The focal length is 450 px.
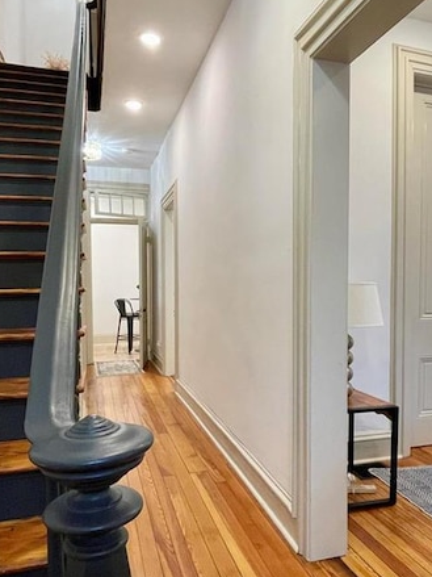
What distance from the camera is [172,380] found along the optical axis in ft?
17.6

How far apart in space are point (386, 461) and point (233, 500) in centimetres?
110

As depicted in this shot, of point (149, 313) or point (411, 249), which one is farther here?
point (149, 313)

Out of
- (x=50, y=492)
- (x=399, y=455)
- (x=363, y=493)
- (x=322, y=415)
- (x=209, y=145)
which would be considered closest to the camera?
(x=50, y=492)

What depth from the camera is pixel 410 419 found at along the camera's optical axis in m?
3.02

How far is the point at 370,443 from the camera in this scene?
9.42 feet

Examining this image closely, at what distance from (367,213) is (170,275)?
118 inches

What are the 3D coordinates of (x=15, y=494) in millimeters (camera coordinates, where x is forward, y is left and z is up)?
(1385, 610, -636)

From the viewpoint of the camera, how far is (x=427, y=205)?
10.2ft

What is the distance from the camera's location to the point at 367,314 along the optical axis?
7.71 feet

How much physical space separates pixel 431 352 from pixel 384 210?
1057mm

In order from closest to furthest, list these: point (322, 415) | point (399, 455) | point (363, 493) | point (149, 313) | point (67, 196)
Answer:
point (67, 196) < point (322, 415) < point (363, 493) < point (399, 455) < point (149, 313)

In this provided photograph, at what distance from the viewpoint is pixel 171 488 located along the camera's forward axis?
261cm

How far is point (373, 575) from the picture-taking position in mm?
1778

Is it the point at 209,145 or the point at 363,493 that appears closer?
the point at 363,493

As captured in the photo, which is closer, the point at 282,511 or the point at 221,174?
the point at 282,511

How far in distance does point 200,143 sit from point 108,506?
362cm

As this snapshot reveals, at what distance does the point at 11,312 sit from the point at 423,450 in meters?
2.79

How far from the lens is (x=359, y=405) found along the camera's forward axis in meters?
2.37

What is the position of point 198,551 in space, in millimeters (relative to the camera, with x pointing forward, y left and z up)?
(1990, 71, -1192)

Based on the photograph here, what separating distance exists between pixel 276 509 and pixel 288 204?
1490 millimetres

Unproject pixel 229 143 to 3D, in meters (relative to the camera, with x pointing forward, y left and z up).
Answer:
(3.05, -0.10, 0.96)

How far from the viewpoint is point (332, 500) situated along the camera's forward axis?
1.88m
